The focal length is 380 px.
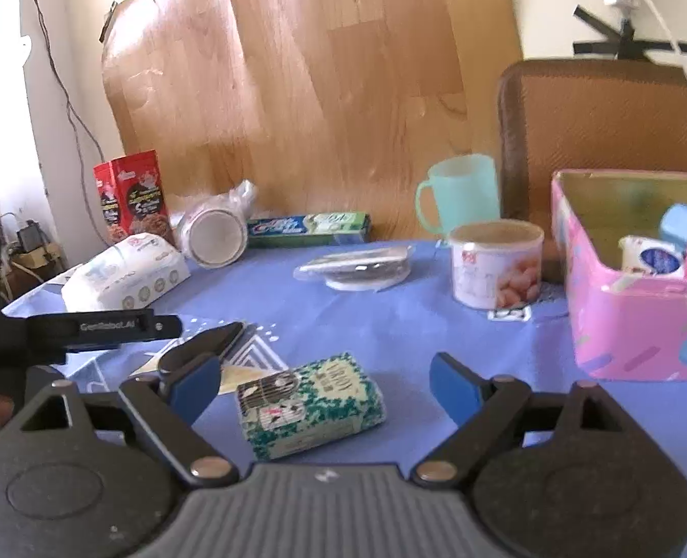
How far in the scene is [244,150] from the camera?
61.3cm

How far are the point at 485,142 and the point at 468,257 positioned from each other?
0.866ft

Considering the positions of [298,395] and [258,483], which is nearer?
[258,483]

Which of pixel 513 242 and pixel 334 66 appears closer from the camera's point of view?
pixel 513 242

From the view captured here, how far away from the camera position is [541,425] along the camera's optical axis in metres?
0.079

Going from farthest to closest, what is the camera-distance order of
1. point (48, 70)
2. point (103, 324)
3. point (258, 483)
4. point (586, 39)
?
point (48, 70)
point (586, 39)
point (103, 324)
point (258, 483)

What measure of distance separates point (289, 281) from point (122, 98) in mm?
591

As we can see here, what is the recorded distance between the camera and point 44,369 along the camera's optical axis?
0.182 meters

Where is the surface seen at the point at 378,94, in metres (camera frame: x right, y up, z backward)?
(0.052, 0.261, -0.498)

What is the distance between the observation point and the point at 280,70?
1.727 feet

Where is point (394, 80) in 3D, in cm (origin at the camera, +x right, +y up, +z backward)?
(7.4, 27.7, -48.1)

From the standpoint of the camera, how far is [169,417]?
0.069 m

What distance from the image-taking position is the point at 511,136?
1.445ft

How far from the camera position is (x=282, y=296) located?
39.7cm

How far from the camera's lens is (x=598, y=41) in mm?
353

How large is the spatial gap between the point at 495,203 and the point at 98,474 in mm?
458

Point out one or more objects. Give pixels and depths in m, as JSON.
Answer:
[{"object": "pink box", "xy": [642, 327], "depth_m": 0.171}, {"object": "counter", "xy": [385, 318], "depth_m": 0.322}]

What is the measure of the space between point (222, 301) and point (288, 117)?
321 millimetres
